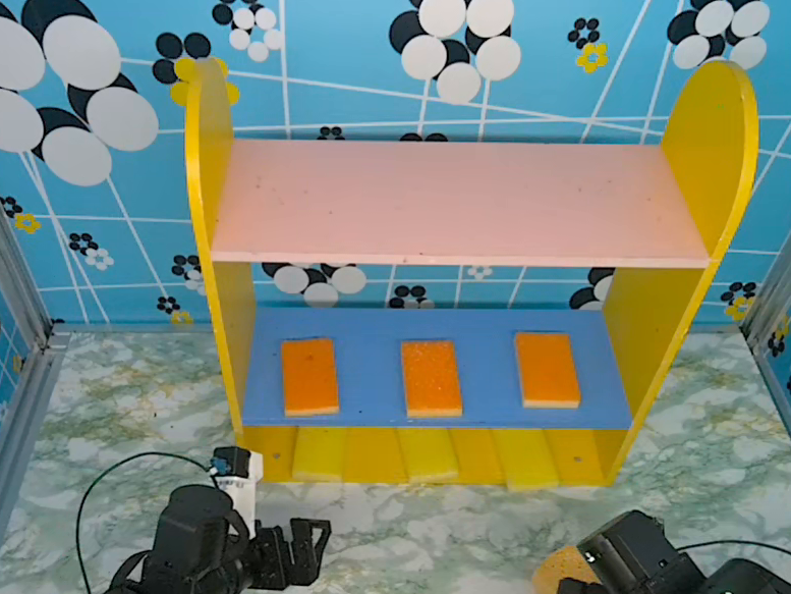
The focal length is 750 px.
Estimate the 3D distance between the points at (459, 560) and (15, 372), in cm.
76.8
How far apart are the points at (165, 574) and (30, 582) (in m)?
0.40
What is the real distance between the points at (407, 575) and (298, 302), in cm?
50.0
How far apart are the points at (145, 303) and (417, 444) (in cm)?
52.2
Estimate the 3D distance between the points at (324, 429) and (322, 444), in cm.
2.4
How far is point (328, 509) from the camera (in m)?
1.02
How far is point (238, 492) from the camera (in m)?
0.77
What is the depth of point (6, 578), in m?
0.96
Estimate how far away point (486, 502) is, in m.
1.03
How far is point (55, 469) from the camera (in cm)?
106.2
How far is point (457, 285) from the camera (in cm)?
121.4
